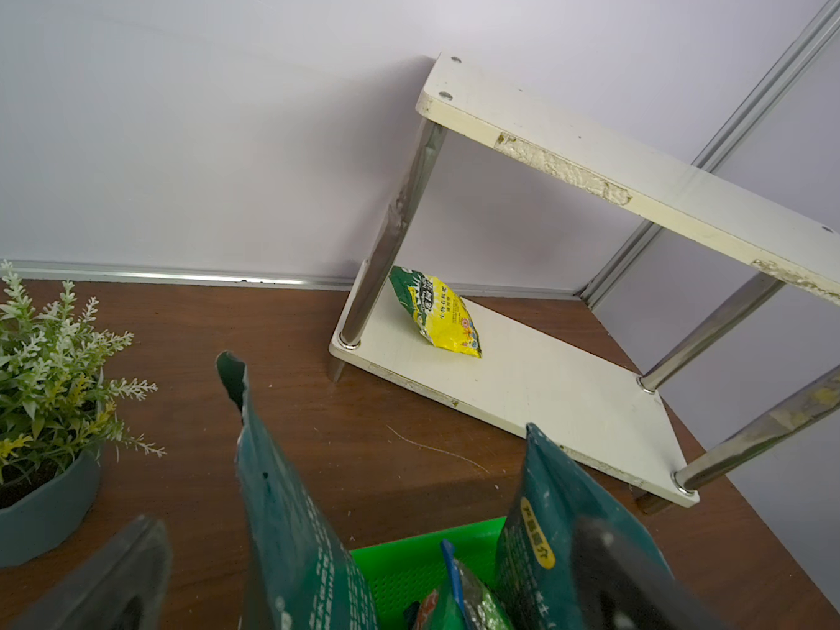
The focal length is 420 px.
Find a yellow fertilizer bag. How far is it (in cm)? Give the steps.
Pixel: (438, 312)
Opposite edges: (409, 270), (467, 354)
Span in the image = √((467 - 409)² + (354 - 270)²) = 102 px
True span ≈ 13.1 cm
Distance from the camera = focal length × true span / span in the image = 420 × 13.1 / 102 = 53.9 cm
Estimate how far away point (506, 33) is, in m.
0.505
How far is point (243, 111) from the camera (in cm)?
48.1
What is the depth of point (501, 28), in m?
0.498
